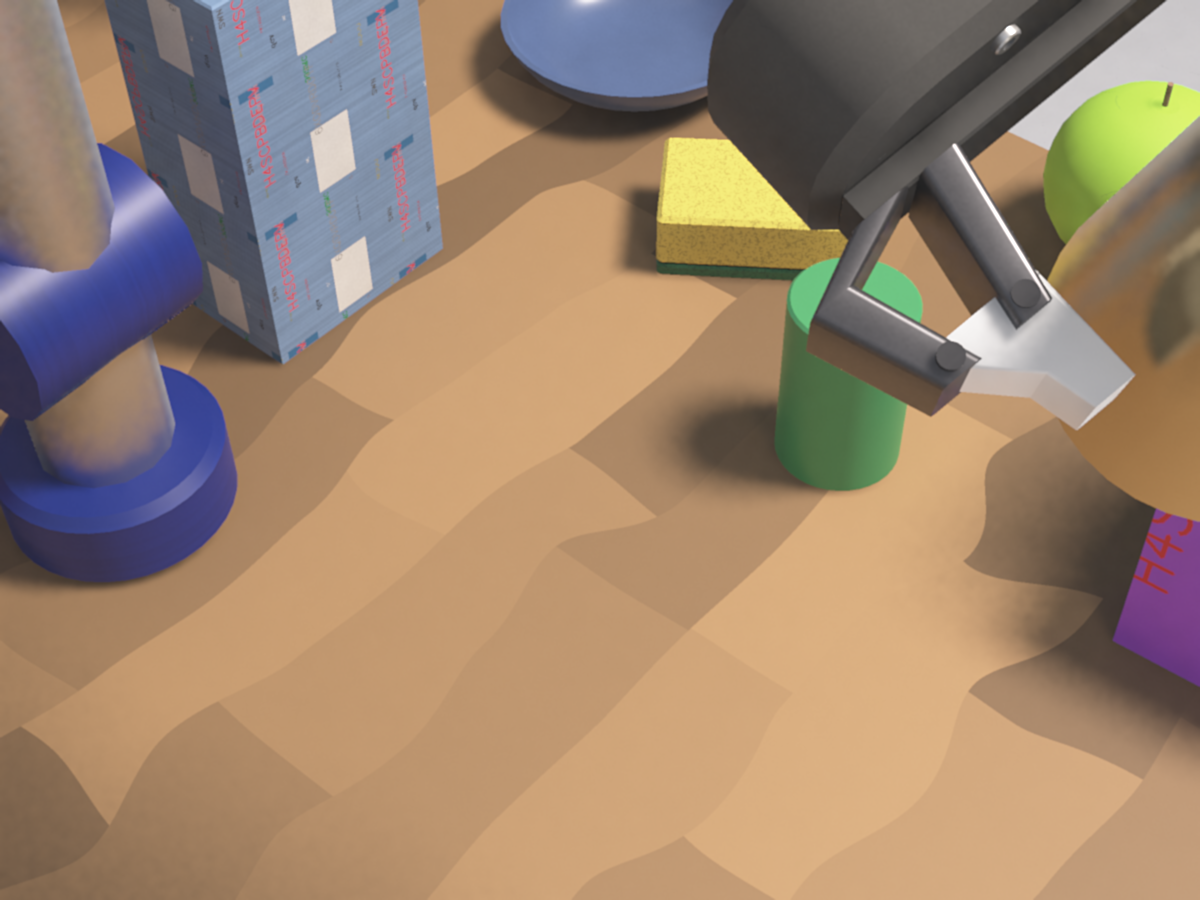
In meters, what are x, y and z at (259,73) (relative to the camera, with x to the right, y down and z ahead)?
(-0.119, -0.132, 0.631)

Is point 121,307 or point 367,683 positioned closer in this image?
point 121,307

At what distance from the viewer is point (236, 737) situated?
1.980 feet

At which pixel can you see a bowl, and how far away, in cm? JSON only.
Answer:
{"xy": [616, 48], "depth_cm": 86.0}

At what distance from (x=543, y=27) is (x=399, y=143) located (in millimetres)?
178

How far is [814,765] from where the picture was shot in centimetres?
59.3

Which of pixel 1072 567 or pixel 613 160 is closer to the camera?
pixel 1072 567

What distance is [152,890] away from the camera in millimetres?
565

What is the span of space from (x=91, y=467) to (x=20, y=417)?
4.1cm

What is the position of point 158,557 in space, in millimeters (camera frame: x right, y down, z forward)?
(-157, 38, 642)

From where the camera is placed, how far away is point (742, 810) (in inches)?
22.92

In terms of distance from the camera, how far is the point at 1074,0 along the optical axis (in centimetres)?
28.4

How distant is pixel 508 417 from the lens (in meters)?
0.702

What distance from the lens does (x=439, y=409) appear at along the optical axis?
2.314 feet

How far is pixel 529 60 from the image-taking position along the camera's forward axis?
2.736ft

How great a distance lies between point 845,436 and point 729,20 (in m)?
0.384

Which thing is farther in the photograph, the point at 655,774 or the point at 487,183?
the point at 487,183

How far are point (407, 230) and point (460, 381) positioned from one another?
7.3 cm
